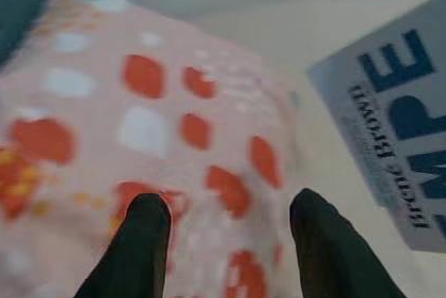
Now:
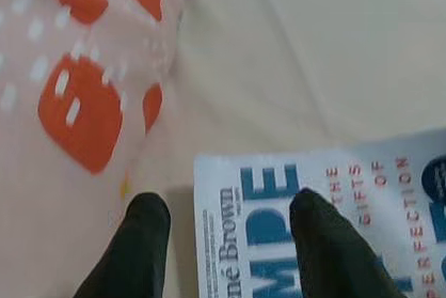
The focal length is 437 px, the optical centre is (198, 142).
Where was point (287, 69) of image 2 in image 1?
[382, 219]
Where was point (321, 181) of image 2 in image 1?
out of view
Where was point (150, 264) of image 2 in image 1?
on the gripper
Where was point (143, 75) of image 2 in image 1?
[273, 240]
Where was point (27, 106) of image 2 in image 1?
out of view
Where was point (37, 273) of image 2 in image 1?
out of view
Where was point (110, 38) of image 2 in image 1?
[255, 224]
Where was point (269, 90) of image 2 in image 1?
[369, 238]
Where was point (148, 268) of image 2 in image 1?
on the gripper
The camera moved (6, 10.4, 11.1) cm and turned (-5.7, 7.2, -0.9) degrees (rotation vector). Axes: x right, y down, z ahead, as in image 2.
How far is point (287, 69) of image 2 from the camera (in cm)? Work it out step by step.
Match in image 1: (382, 219)
Lens distortion: small
Corrected for the turn = (382, 219) rotated by (5.7, -7.2, 0.9) degrees = (318, 175)
Disparity in y = 175 - 69 = 106 px
Pixels from centre = 175 - 142 = 33 px
Depth = (focal length * move down - pixels from centre * move ahead) / disparity = (437 * 10.4 - 33 * 11.1) / 106 = (4544.8 - 366.3) / 106 = 4178.5 / 106 = 39.4 cm
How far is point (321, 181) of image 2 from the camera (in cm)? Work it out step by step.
Match in image 1: out of view, so can't triangulate
Depth by eye ~ 29.3 cm
